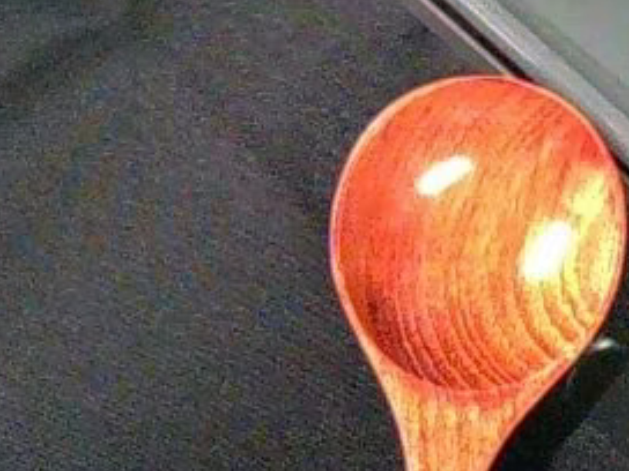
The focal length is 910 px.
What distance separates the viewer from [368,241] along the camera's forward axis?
0.195m

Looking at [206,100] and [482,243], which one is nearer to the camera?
[482,243]

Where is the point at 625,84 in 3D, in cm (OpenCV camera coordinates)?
(7.4, -3.6, 21.0)

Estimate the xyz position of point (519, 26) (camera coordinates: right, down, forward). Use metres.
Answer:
(0.047, -0.048, 0.206)

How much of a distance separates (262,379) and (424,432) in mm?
41

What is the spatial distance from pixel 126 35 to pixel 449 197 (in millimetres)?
95

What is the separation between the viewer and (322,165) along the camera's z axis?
0.218 metres

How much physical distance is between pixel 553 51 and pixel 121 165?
10.5cm

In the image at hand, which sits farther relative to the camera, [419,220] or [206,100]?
[206,100]

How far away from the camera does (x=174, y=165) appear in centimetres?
22.0

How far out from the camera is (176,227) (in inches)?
8.45

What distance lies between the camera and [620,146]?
19.9 centimetres

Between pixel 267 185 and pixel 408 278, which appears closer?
pixel 408 278

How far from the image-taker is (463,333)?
7.50 inches

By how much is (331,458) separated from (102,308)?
6.1 cm

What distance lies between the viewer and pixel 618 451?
19.0 centimetres

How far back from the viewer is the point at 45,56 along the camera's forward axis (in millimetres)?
233

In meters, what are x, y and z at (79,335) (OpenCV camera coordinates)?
(-0.052, 0.022, 0.207)

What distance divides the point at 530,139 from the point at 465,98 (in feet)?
0.054

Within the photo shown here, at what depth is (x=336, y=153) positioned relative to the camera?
21.9 cm
